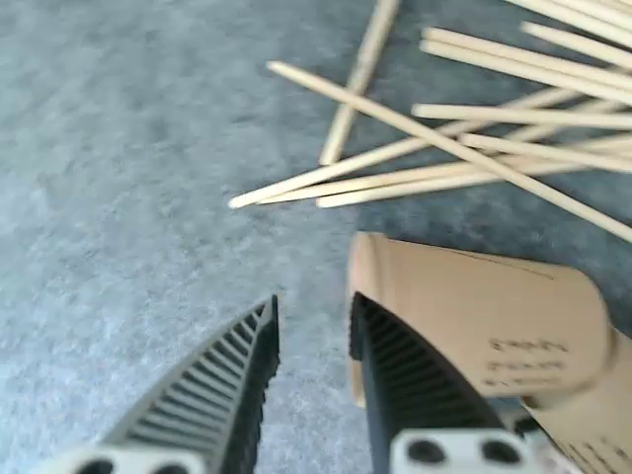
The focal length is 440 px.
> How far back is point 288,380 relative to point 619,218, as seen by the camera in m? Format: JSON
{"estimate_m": 0.038}
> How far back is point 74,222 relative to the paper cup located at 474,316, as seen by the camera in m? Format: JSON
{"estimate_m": 0.073}
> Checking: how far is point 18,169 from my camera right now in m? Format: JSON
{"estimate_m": 0.240}
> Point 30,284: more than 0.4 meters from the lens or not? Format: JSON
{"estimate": false}
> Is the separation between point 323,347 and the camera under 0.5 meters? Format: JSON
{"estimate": true}
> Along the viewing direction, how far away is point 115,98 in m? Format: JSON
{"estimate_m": 0.224}
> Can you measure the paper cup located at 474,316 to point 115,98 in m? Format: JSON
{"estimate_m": 0.197}
